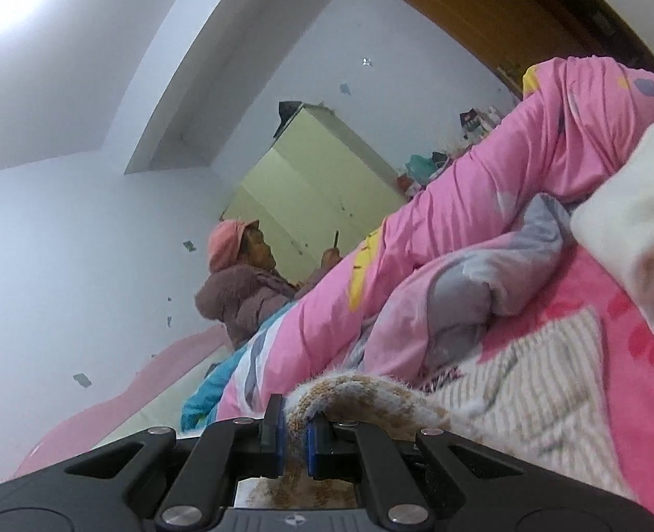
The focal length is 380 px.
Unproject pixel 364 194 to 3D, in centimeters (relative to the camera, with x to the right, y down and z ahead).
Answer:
(23.5, -44.3, 238.5)

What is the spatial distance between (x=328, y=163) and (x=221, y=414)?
1.87 m

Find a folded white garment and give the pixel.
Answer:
(652, 226)

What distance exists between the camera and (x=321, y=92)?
2666 mm

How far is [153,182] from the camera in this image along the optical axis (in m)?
2.64

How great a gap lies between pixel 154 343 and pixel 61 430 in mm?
702

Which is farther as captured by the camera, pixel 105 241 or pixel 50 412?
pixel 105 241

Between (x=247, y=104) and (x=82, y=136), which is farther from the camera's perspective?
(x=247, y=104)

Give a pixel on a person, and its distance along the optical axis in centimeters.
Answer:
(247, 277), 127.5 centimeters

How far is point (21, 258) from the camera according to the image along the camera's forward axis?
1569 millimetres

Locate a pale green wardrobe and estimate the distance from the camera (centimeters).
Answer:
[320, 184], 245.3 centimeters

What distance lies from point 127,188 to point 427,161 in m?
2.05

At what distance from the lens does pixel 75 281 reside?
5.658ft

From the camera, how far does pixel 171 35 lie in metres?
1.99

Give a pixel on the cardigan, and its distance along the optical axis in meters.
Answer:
[543,376], 0.330 meters

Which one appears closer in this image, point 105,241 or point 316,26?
point 105,241

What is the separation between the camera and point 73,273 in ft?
5.73

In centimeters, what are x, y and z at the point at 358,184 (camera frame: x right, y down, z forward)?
(20.1, -50.8, 238.5)

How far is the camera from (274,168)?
2520 millimetres

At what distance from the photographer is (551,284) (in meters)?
0.54

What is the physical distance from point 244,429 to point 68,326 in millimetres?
1905
